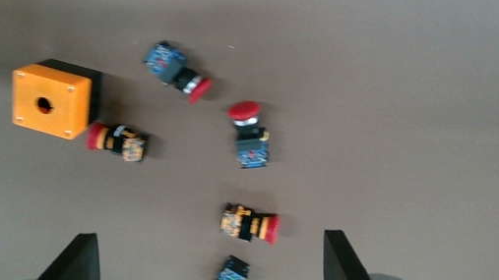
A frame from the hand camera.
(1) Is the closest approach of the TCP's axis to the red-capped push buttons near (253, 136) within 5 cm? Reply YES or NO.
Solution: YES.
(2) What's the range from the camera to the red-capped push buttons near (253, 136)? A rough figure will do.
Solution: The red-capped push buttons near (253, 136) sits about 46 cm away.
